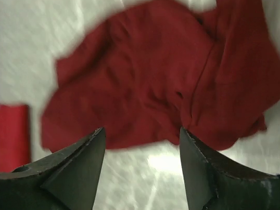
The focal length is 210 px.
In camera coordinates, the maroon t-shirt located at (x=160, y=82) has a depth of 27.6 cm.
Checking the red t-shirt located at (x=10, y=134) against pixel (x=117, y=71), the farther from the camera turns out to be the red t-shirt located at (x=10, y=134).
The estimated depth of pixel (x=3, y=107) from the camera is 59.0 cm.
